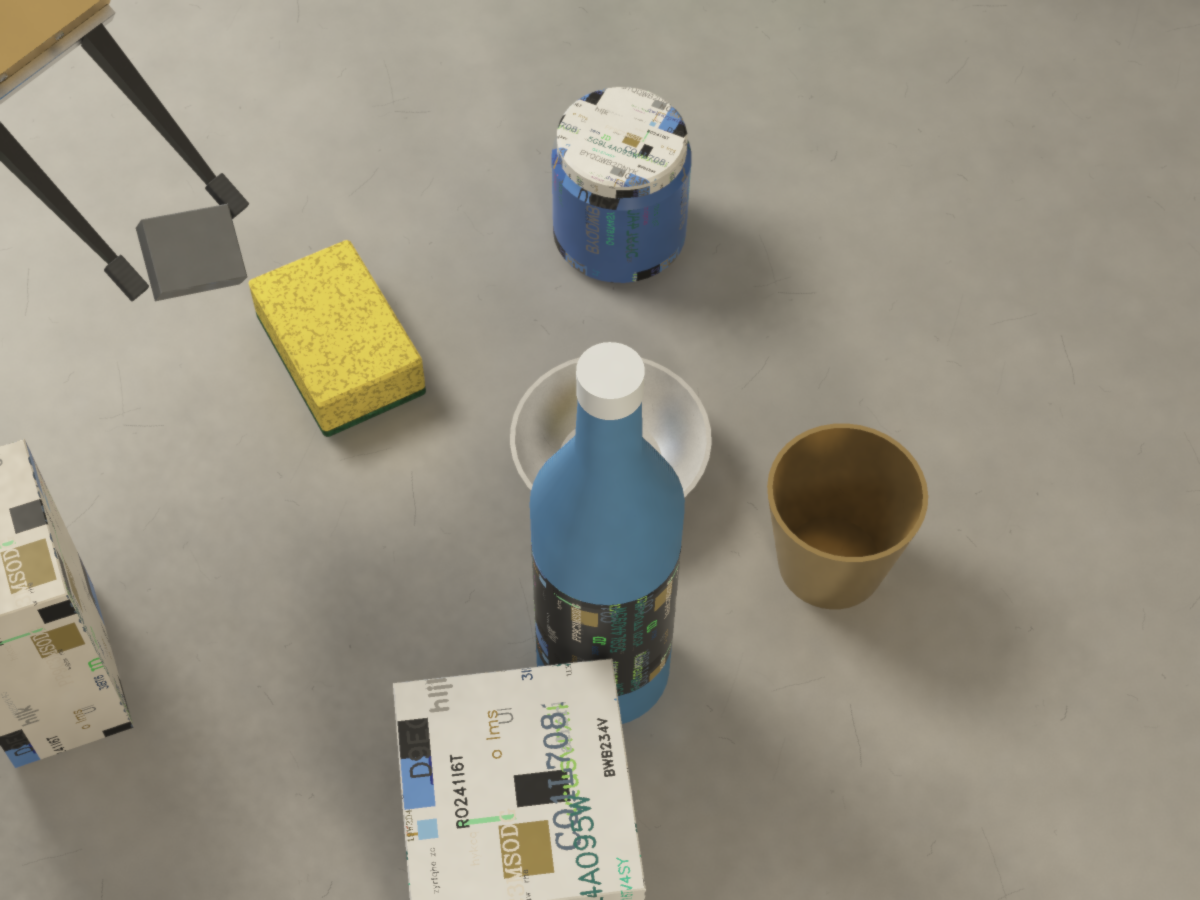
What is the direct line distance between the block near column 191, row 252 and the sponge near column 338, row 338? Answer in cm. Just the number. 25
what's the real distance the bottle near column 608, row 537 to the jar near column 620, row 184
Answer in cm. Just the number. 32
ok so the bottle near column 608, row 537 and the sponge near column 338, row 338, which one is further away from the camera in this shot sponge
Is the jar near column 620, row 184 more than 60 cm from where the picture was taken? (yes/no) yes
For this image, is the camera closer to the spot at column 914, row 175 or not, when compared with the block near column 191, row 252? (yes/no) no
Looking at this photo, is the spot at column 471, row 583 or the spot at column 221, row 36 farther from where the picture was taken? spot at column 221, row 36
